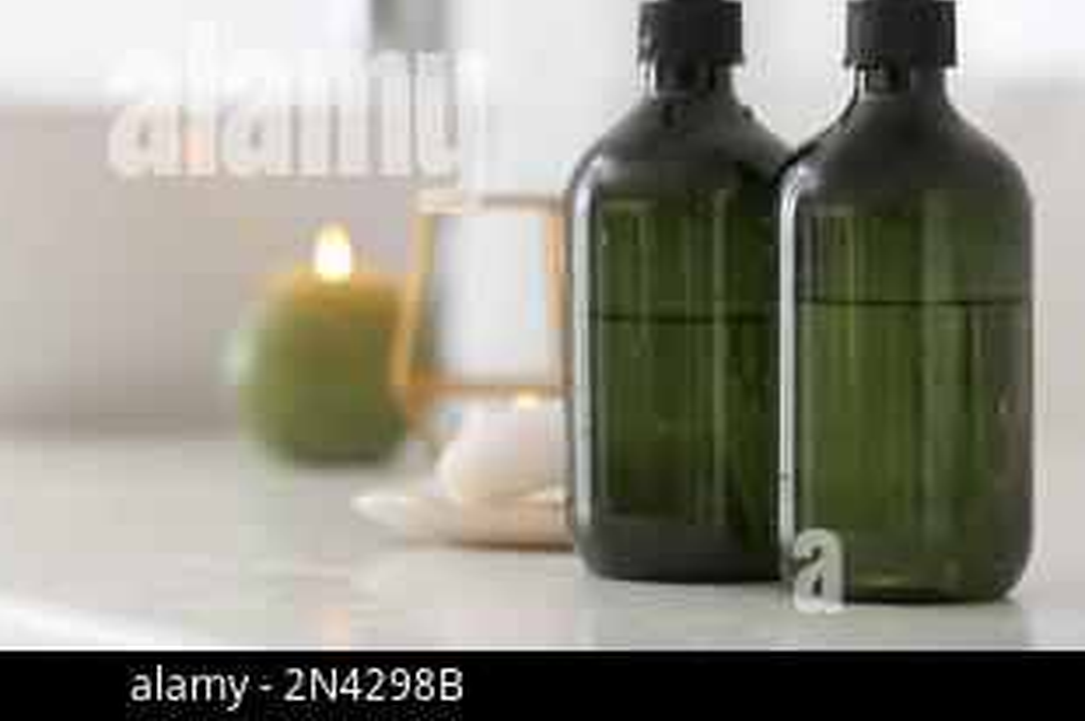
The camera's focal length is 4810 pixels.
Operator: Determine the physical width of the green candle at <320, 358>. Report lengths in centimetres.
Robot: My estimate is 6.1 centimetres.
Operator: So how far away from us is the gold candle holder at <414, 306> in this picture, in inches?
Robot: Close to 70.3 inches.
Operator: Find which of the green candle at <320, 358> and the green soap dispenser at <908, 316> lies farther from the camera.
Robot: The green candle, it's more distant.
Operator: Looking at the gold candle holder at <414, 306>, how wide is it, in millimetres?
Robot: About 61 millimetres across.
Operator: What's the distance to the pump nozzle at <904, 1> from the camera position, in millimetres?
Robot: Looks like 1414 millimetres.
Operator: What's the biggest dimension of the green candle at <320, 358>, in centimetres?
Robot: I make the green candle at <320, 358> about 8.8 centimetres.
